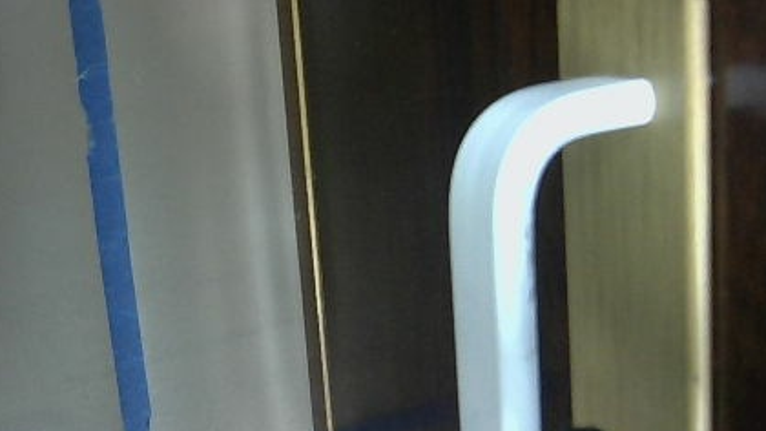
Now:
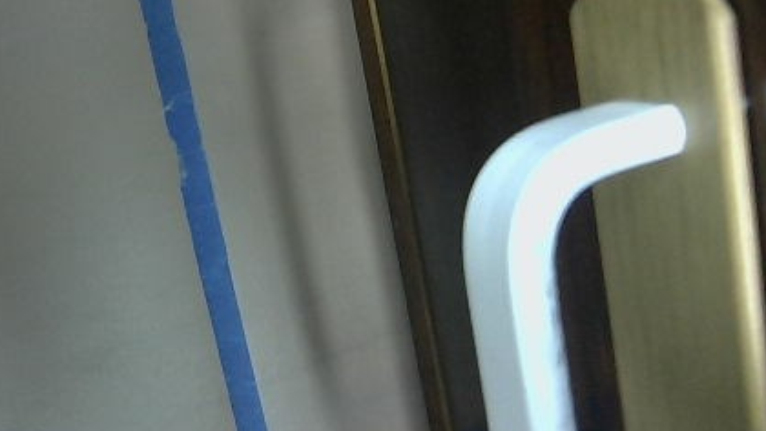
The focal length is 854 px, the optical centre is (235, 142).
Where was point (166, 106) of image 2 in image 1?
[80, 75]
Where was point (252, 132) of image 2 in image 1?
[164, 110]
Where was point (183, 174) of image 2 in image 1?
[90, 144]
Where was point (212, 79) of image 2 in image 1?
[129, 53]
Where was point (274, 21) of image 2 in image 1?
[196, 4]
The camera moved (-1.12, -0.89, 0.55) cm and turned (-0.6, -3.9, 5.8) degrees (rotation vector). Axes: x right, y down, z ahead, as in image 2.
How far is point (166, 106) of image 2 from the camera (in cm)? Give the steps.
In image 1: (80, 75)
Lens distortion: small
Corrected for the turn = (80, 75) rotated by (0.6, 3.9, -5.8) degrees = (133, 80)
Disparity in x = 133 − 166 = -33 px
Pixels from centre = 133 − 235 = -102 px
Depth = (focal length × move right − pixels from centre × move ahead) ÷ disparity = (854 × (-1.12) − (-102) × 0.55) ÷ (-33) = (-956.48 − (-56.1)) ÷ (-33) = -900.38 ÷ (-33) = 27.3 cm
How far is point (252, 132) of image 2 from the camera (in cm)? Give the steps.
In image 1: (164, 110)
Lens distortion: small
Corrected for the turn = (164, 110) rotated by (0.6, 3.9, -5.8) degrees = (219, 106)
Disparity in x = 219 − 252 = -33 px
Pixels from centre = 219 − 235 = -16 px
Depth = (focal length × move right − pixels from centre × move ahead) ÷ disparity = (854 × (-1.12) − (-16) × 0.55) ÷ (-33) = (-956.48 − (-8.8)) ÷ (-33) = -947.68 ÷ (-33) = 28.7 cm
